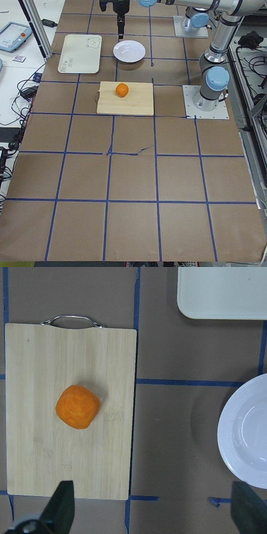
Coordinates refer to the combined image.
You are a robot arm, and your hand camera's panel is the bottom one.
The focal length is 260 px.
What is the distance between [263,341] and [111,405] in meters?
0.31

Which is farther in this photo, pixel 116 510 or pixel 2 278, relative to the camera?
pixel 116 510

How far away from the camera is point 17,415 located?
0.49 meters

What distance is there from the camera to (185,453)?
0.52m

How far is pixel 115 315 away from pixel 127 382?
0.414ft

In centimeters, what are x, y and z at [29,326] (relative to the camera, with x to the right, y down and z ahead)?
(-19.2, -13.6, 47.1)

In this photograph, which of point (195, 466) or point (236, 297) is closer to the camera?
point (236, 297)

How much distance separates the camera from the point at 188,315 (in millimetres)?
468

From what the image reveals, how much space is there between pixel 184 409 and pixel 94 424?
17.6 cm

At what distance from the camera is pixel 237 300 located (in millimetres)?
472

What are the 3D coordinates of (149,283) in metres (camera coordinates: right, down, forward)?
(0.029, -0.213, 0.468)

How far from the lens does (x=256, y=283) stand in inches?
18.46

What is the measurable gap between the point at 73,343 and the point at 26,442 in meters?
0.21

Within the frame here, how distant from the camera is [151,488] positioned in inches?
20.70

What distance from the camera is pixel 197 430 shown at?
510 mm

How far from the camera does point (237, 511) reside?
14.0cm

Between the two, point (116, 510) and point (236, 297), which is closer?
point (236, 297)
